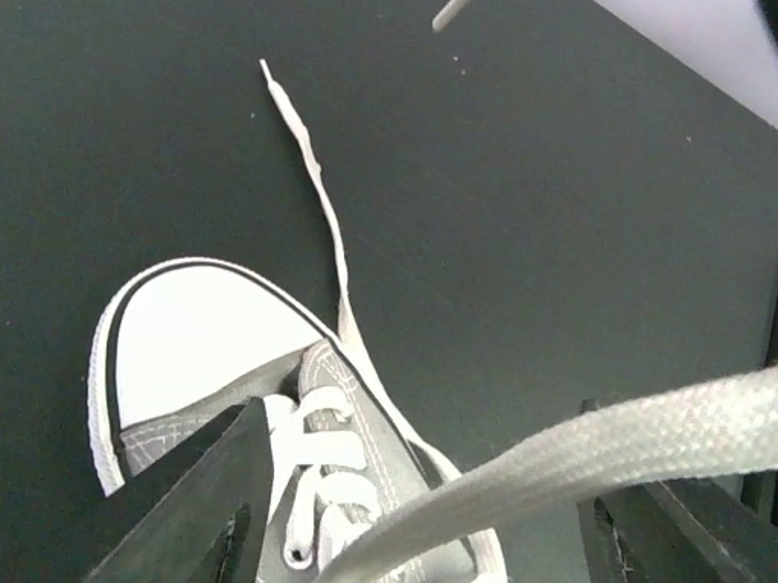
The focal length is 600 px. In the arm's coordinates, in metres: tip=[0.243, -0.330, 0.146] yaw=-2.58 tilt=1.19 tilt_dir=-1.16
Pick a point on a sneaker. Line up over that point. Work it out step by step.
Sneaker: at (198, 335)
Going straight down, the gripper lands at: (422, 438)
Gap right in the image ≈ -0.043 m
Gap up in the image ≈ 0.064 m
Image right, in the arm's axes = (cos(yaw), sin(yaw)) = (cos(-2.58), sin(-2.58)) = (-0.846, -0.533)
Image up, in the arm's axes = (-sin(yaw), cos(yaw)) = (0.533, -0.846)
Move = gap right × image right + gap up × image up = -0.043 × (-0.846, -0.533) + 0.064 × (0.533, -0.846) = (0.070, -0.031) m
New position = tip + move = (0.243, -0.330) + (0.070, -0.031) = (0.313, -0.361) m
Length of the move = √(0.070² + (-0.031)²) = 0.077 m
Lined up before the move (within 0.02 m)? 0.077 ≥ 0.02, so no
